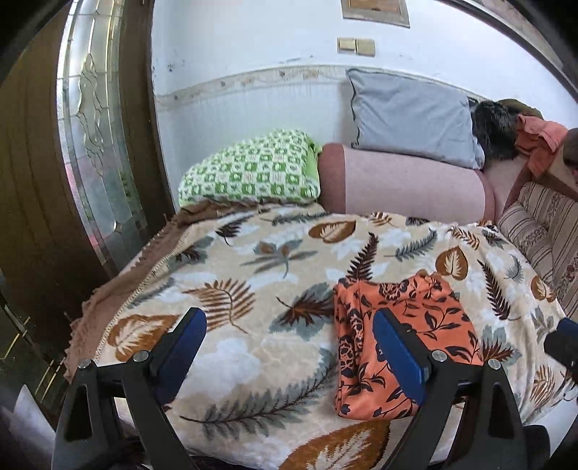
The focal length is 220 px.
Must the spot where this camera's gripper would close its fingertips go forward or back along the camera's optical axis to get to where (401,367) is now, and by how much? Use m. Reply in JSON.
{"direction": "back", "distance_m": 0.056}

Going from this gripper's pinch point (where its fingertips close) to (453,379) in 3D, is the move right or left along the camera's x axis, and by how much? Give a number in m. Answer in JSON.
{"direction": "right", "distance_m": 0.058}

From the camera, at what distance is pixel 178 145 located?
1047 mm

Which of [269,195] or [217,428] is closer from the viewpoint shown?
[217,428]

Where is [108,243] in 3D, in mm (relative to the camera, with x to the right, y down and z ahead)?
(-788, -25, 739)

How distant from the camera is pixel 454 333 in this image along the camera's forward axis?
244mm

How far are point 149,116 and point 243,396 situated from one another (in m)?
1.254

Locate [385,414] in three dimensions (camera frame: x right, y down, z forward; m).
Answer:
(0.111, 0.189, 0.182)

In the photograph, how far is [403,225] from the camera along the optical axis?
64.5 cm

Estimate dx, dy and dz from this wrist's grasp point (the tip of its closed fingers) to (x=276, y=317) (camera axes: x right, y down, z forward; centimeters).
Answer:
(-1.9, 8.6, 24.4)

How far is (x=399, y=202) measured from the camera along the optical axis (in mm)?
712

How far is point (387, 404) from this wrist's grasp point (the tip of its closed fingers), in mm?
191

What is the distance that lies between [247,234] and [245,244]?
0.044 metres

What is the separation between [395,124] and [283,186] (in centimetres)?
53.0

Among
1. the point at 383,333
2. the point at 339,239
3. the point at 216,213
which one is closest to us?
the point at 383,333

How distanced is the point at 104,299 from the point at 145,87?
3.495 feet

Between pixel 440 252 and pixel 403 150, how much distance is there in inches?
18.02

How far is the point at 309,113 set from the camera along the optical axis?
86.9 centimetres

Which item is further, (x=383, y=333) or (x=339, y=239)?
(x=339, y=239)

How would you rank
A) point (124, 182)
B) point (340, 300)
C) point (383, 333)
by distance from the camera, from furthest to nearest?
point (124, 182)
point (340, 300)
point (383, 333)

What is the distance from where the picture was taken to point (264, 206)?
2.276 feet

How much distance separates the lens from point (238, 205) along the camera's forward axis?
688 mm

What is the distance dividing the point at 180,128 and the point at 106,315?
3.452 feet

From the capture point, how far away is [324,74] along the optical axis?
750 millimetres

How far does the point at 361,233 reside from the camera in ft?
2.019

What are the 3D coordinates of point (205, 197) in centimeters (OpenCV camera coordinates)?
(-28.4, -17.6, 70.8)
